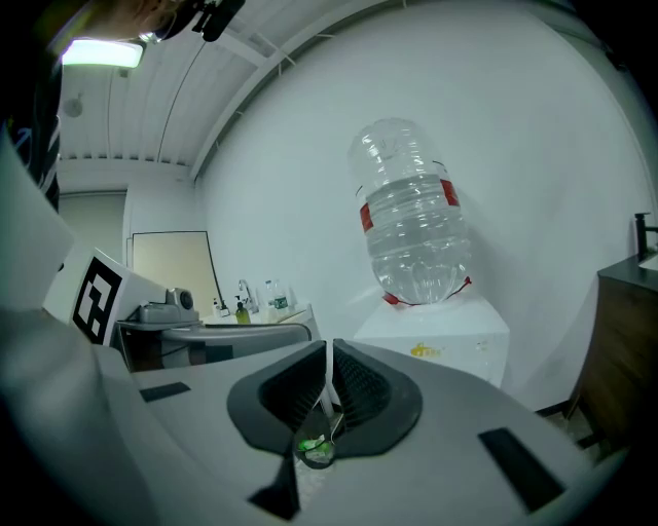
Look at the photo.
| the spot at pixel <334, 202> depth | 66.0 centimetres |
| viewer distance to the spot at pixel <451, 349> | 21.2 centimetres |
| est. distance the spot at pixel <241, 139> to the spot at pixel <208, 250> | 111.2 centimetres |
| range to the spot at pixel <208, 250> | 136.0 centimetres |
